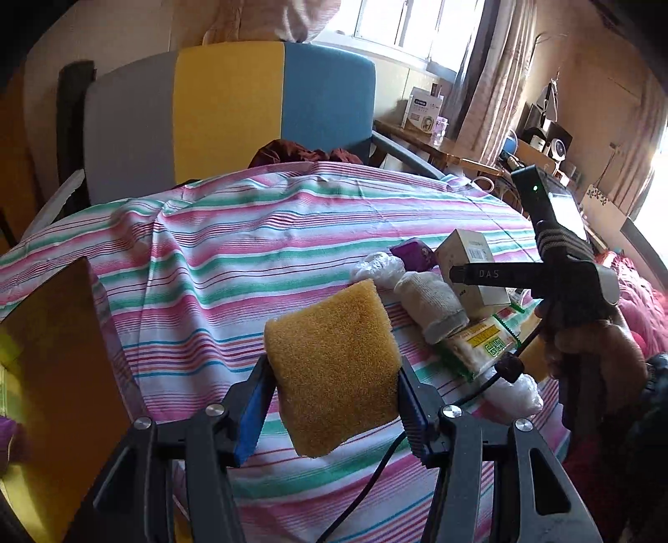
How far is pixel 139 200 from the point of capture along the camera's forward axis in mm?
310

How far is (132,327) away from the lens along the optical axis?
18.8 centimetres

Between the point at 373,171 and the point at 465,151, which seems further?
the point at 465,151

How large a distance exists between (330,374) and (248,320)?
0.139 m

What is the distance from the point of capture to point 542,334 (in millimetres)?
156

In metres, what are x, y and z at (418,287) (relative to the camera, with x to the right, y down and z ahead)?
(0.083, -0.005, 0.238)

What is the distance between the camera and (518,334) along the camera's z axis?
270 mm

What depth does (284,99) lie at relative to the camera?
68.0 centimetres

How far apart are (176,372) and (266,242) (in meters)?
0.184

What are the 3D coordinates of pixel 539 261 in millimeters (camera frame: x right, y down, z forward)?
(459, -70, 427)

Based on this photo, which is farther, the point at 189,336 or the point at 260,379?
the point at 189,336

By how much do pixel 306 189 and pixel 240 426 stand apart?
1.178 ft

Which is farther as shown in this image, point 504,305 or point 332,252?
point 332,252

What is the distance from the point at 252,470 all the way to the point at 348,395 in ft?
0.321

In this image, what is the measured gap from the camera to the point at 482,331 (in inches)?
9.38

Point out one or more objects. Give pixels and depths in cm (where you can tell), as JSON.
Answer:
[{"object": "yellow sponge", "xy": [334, 368], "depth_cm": 10.3}, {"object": "dark brown box", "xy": [62, 376]}]

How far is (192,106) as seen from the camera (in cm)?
57.2

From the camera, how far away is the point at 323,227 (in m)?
0.345
